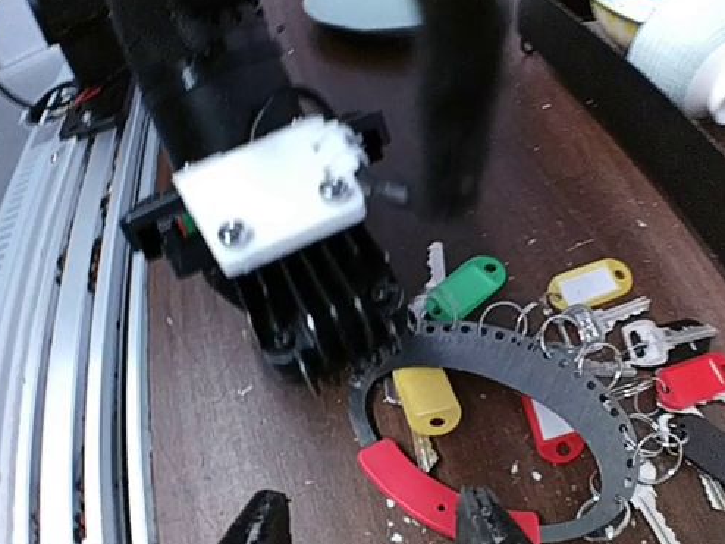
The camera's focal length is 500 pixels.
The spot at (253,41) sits sixteen centimetres from the camera.
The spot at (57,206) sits thirty-three centimetres from the camera.
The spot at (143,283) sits twenty-eight centimetres from the camera.
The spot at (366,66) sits thirty-nine centimetres from the camera.
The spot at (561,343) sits twenty-two centimetres from the camera.
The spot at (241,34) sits fifteen centimetres from the camera.
